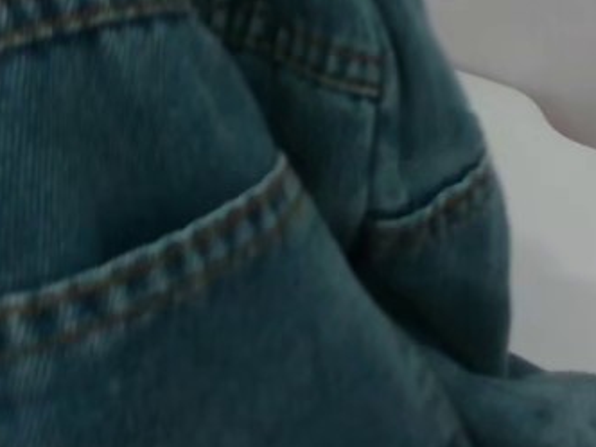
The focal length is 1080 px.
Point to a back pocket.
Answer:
(158, 286)

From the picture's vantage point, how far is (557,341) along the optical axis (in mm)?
343

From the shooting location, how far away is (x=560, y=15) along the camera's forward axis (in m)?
0.463

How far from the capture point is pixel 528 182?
0.430 m

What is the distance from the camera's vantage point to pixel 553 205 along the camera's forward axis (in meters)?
0.412

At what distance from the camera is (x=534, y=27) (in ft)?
1.572
